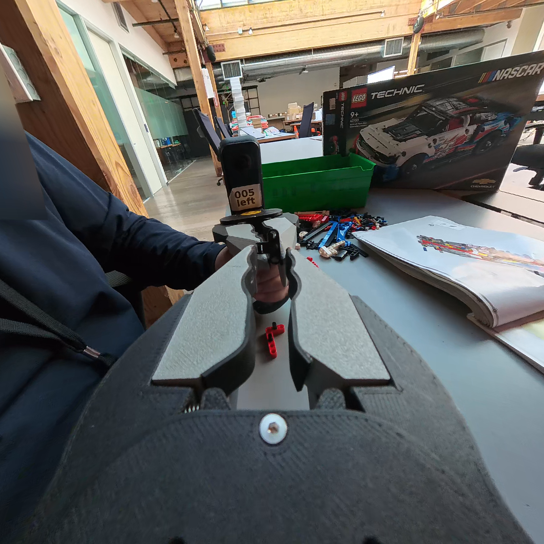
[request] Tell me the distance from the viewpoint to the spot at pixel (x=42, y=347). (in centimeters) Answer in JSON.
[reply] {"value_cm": 20.0}
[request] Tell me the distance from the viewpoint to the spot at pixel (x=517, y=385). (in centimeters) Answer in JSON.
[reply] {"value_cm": 19.9}
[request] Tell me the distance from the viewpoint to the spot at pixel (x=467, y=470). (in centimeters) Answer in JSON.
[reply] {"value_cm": 4.7}
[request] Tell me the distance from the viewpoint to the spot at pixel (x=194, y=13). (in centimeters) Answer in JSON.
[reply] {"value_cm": 462.7}
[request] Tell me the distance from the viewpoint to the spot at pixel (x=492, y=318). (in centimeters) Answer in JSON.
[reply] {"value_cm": 23.4}
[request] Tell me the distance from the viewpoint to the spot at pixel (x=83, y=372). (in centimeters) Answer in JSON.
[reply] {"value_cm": 22.2}
